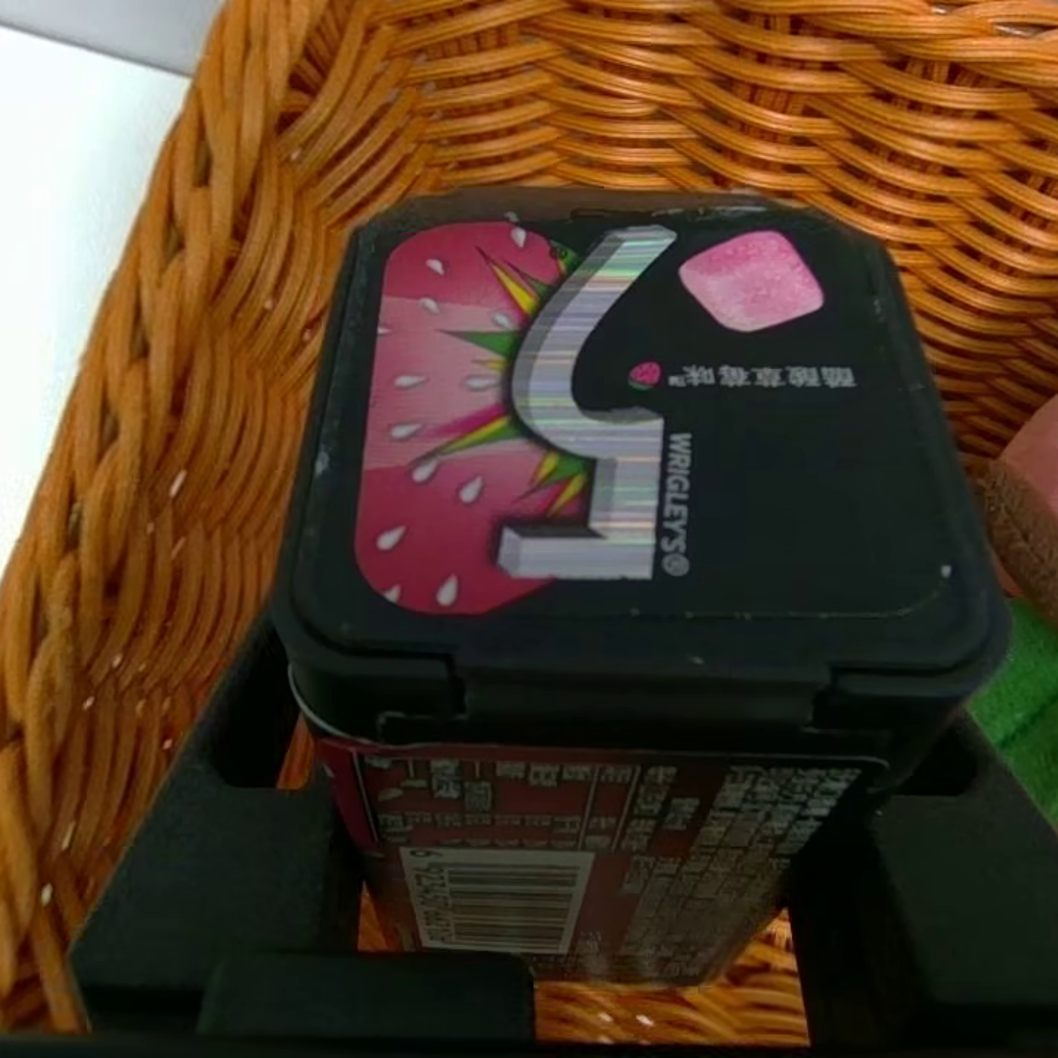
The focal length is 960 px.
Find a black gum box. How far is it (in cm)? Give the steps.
Pixel: (642, 607)
Edges: (278, 578), (1000, 596)
Size in pixels = √((1000 − 278)² + (596 − 578)²) = 722 px
Actual size ≈ 5.3 cm
Distance from the camera = focal length × actual size / size in pixels = 960 × 5.3 / 722 = 7.0 cm
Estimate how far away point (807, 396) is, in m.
0.079
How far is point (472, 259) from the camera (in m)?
0.089
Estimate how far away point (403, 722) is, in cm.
7.1
